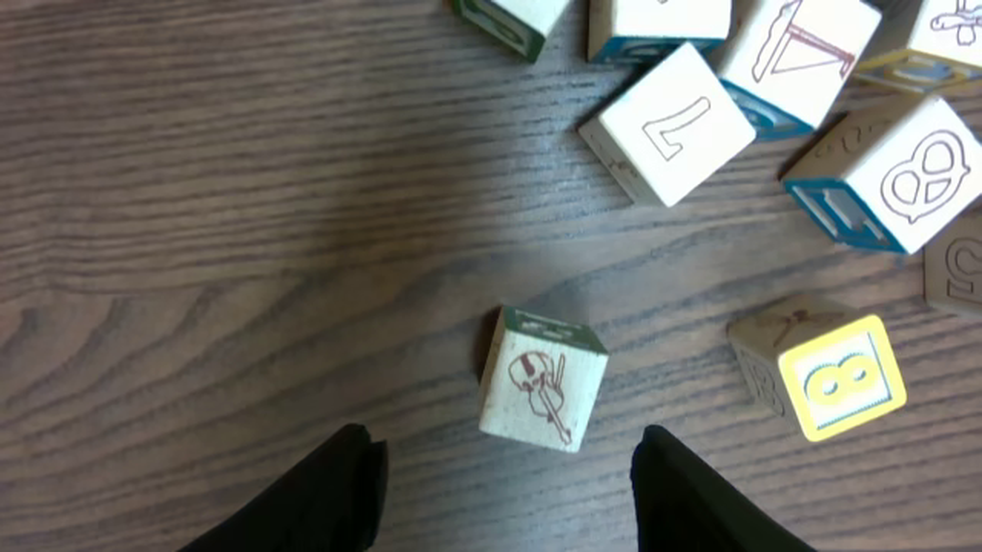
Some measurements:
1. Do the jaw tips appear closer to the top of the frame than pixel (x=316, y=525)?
yes
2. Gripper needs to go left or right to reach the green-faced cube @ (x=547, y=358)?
right
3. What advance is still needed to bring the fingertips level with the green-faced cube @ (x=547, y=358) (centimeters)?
4.2
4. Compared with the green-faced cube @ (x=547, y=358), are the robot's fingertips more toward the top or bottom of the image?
bottom
